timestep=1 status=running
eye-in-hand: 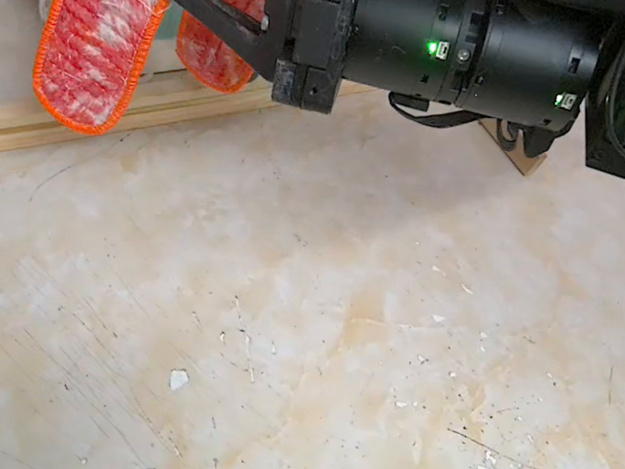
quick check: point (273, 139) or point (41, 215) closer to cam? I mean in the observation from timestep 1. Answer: Point (41, 215).
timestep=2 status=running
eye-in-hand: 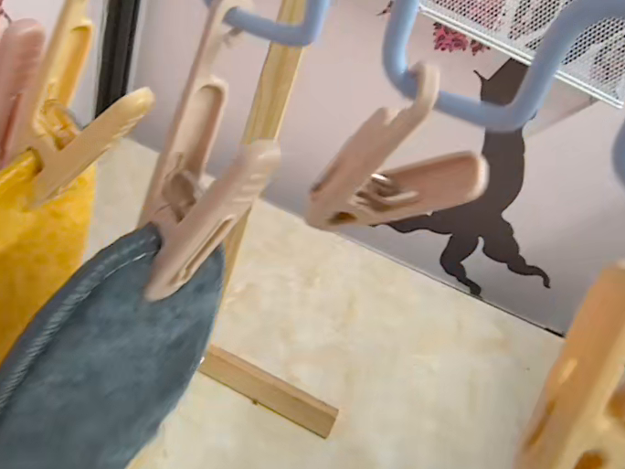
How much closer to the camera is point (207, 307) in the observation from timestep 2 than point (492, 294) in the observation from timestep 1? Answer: 31.1 centimeters.
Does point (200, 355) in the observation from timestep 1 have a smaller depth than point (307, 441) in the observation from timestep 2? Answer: Yes.
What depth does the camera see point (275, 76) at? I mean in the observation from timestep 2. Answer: About 43.4 centimeters.
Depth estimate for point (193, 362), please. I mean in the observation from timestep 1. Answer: About 38.1 centimeters.
